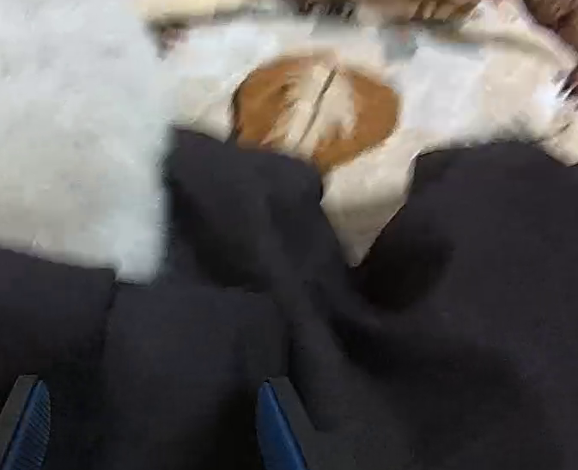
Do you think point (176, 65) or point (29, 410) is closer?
point (29, 410)

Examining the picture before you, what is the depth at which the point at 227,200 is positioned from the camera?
0.179 metres

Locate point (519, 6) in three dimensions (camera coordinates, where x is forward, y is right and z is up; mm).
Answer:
(534, 282, 257)

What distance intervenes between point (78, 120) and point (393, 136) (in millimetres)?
221

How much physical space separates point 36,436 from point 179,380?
3.6 centimetres

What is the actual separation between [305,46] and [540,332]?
0.959 feet

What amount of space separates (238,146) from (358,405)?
0.351 ft

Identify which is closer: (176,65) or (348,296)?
(348,296)

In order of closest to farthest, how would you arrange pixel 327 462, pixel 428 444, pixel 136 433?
pixel 327 462 < pixel 136 433 < pixel 428 444

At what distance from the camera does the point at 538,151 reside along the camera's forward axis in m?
0.244

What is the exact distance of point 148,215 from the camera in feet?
0.589

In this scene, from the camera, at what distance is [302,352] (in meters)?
0.152

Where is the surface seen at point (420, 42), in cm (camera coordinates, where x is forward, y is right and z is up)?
(44.1, 12.4, 16.8)

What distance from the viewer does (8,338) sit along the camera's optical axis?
0.352 ft

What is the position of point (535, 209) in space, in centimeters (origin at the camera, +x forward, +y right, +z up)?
(20.2, 10.3, 1.1)

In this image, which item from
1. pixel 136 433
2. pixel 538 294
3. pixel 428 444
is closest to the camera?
pixel 136 433

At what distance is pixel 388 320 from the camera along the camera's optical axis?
0.560 feet

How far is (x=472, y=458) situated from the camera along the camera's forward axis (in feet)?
0.495

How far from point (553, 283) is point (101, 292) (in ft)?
0.518

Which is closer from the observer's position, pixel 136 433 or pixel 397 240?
pixel 136 433

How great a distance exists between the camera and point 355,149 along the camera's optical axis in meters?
0.320

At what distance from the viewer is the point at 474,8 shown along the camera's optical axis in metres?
0.466

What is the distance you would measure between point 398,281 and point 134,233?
0.093 meters
